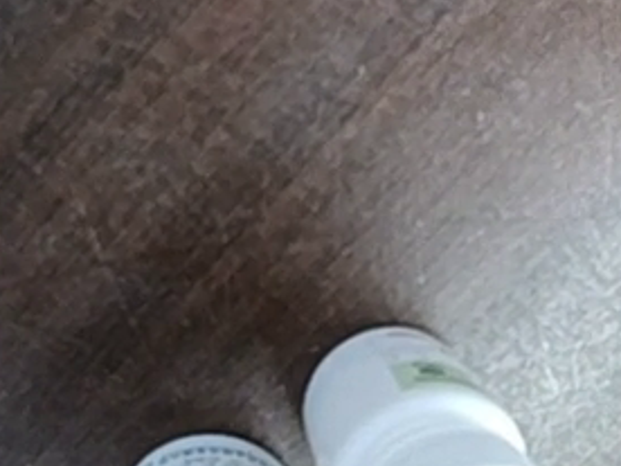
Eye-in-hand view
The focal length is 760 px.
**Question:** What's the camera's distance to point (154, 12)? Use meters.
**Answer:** 0.115

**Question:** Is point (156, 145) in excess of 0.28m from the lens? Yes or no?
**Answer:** no

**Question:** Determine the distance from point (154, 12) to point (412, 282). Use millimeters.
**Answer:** 62

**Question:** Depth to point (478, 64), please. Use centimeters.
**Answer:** 12.3

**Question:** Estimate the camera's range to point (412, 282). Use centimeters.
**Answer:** 12.9

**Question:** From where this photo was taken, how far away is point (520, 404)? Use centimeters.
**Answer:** 13.6

